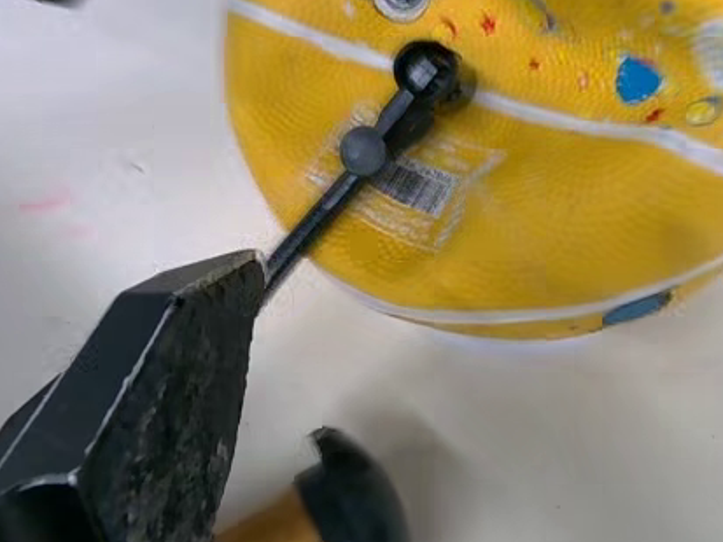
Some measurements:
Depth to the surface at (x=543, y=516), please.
The camera is 19.1 centimeters from the surface at (x=543, y=516).
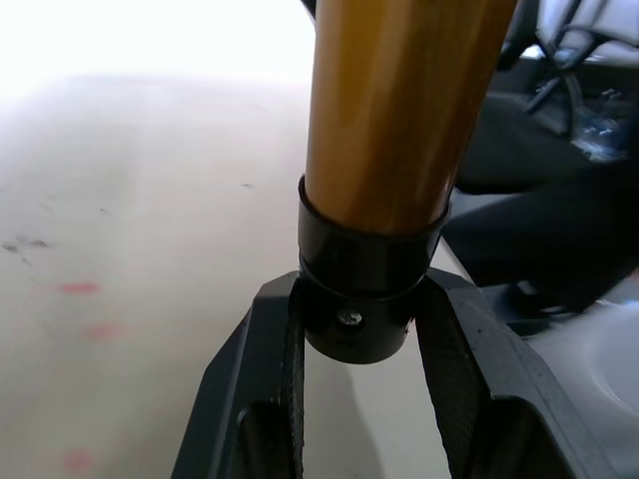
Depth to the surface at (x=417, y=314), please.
The camera is 9.1 centimeters from the surface at (x=417, y=314).
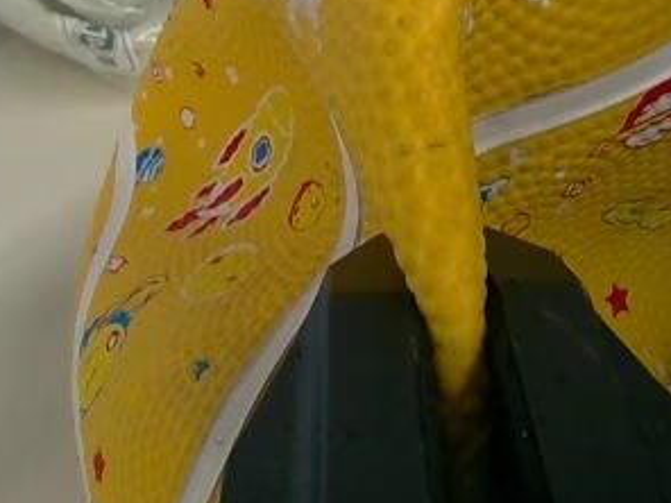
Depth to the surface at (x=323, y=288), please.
The camera is 7.7 centimeters from the surface at (x=323, y=288).
